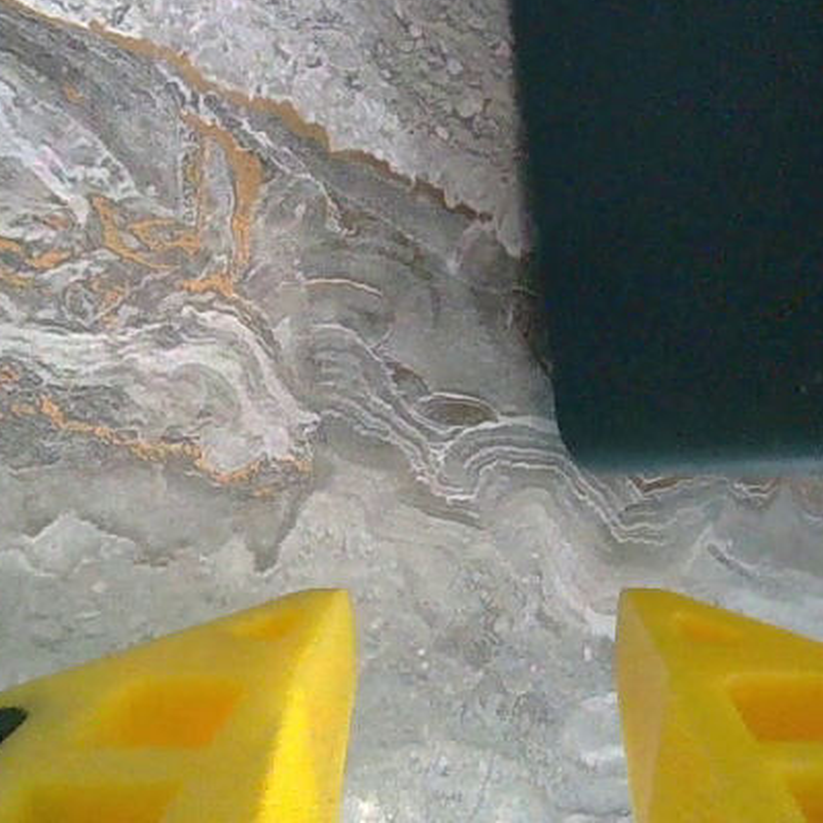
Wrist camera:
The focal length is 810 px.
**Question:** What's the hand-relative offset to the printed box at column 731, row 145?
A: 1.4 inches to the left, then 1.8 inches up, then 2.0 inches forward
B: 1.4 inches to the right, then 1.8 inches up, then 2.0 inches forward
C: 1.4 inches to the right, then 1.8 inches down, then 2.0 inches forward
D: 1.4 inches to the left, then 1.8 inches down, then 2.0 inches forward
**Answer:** B

